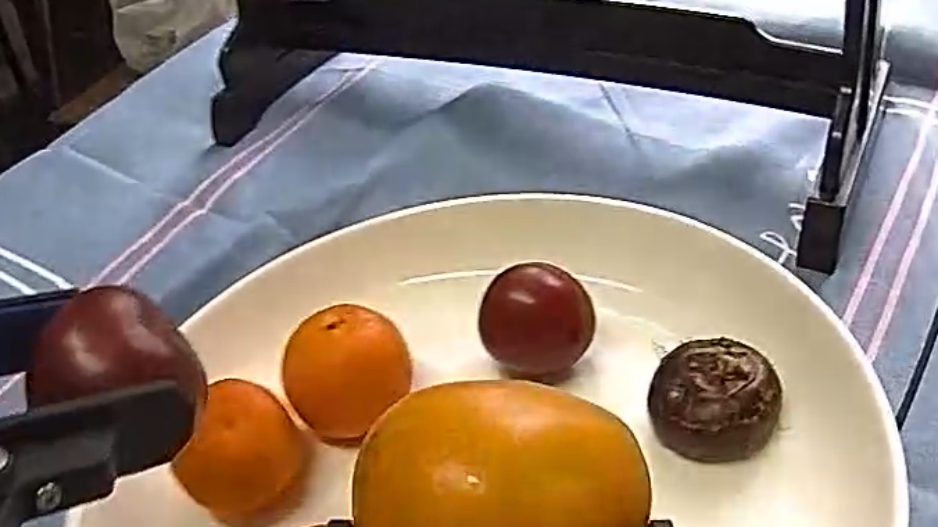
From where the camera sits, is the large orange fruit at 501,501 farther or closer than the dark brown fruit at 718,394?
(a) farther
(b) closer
(b) closer

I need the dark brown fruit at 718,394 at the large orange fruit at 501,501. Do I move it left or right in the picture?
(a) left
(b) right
(a) left

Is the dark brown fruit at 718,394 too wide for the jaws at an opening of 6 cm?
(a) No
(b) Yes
(a) No

